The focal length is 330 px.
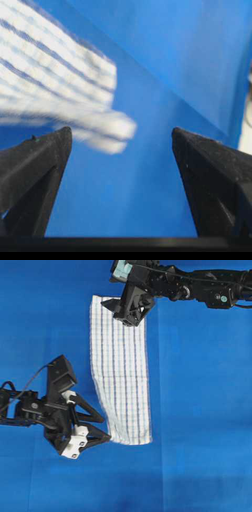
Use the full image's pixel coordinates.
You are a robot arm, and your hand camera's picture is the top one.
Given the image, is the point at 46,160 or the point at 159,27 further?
the point at 159,27

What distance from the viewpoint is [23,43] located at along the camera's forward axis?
237 mm

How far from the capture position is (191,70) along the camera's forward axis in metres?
0.382

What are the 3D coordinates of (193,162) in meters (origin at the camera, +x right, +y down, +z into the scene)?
(0.027, 0.015, 0.134)

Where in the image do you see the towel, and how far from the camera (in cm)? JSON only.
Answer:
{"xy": [37, 69], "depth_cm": 24.1}

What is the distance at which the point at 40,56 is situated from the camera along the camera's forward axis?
0.244m

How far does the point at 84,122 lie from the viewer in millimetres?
259

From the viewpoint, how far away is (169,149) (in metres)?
0.331

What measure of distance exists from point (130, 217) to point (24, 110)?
0.127 meters

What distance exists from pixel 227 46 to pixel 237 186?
0.387 m

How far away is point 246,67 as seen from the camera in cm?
46.7

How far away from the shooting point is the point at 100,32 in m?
0.300

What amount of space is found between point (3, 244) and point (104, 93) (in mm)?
189

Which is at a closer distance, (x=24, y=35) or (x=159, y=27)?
(x=24, y=35)

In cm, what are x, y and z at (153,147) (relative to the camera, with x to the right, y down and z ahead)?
(2.7, 2.1, 31.7)

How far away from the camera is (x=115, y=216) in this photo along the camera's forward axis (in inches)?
10.76

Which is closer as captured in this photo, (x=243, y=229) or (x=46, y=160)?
(x=243, y=229)

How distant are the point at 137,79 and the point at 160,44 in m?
0.059
